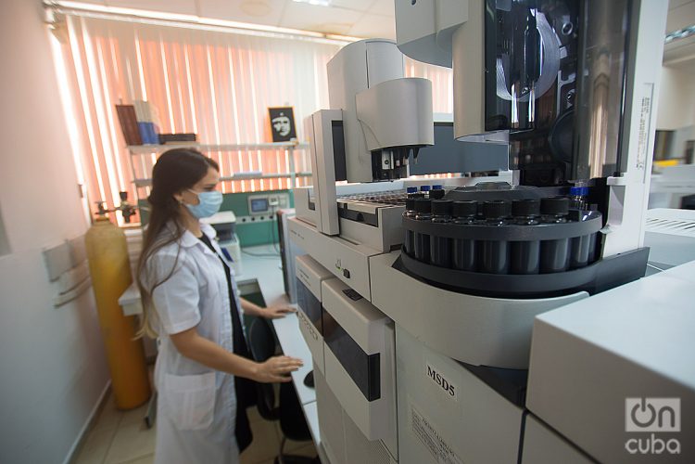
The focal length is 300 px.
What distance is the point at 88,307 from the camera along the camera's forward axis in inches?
75.9

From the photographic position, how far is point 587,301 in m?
0.27

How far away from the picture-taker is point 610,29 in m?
0.33

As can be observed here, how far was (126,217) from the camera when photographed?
6.66 feet

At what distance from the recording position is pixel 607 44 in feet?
1.10

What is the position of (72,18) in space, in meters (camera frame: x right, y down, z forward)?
(-2.02, -1.57, 2.20)

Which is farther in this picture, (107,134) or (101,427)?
(107,134)

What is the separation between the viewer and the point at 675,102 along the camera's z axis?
4172 millimetres

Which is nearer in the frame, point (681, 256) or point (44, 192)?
point (681, 256)

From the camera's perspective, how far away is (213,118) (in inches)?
104

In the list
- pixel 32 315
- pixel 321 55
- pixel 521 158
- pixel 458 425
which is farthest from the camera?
pixel 321 55

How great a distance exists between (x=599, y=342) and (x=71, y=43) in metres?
3.31

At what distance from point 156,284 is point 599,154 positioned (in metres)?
1.21

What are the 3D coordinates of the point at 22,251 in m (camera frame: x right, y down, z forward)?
(-1.49, 0.09, 1.38)

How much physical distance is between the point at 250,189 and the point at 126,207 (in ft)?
3.27

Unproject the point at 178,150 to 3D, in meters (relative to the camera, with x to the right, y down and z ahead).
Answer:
(-0.67, -0.32, 1.18)

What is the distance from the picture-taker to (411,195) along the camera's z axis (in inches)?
22.2

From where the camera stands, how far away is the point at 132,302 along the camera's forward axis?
67.6 inches

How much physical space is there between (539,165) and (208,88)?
288 centimetres

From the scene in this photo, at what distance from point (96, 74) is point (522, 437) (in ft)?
10.6

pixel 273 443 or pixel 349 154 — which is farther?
pixel 273 443

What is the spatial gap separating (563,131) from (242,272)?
2.06m

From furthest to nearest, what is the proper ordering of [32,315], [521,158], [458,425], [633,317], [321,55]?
1. [321,55]
2. [32,315]
3. [521,158]
4. [458,425]
5. [633,317]
